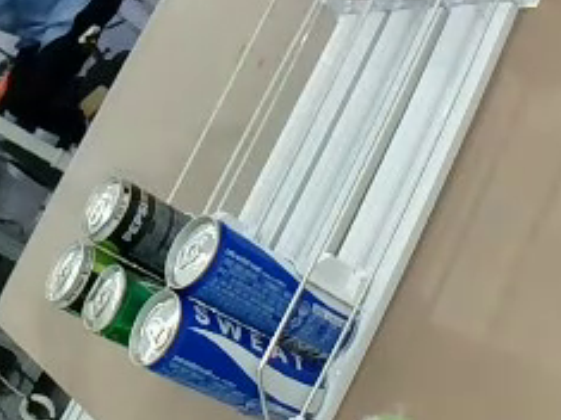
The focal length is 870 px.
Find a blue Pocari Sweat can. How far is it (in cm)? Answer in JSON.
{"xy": [218, 266], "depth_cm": 53.1}
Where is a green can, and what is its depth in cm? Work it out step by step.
Pixel: (118, 294)
Endpoints: (102, 336), (133, 274)
Size in the image = sqrt((133 - 102)^2 + (336 - 274)^2) = 69 px
Real size ≈ 4.8 cm
Depth = focal length * real size / size in the image = 870 * 4.8 / 69 = 60.5 cm
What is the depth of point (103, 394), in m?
0.85
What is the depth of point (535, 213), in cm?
52.1
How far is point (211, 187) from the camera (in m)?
0.86
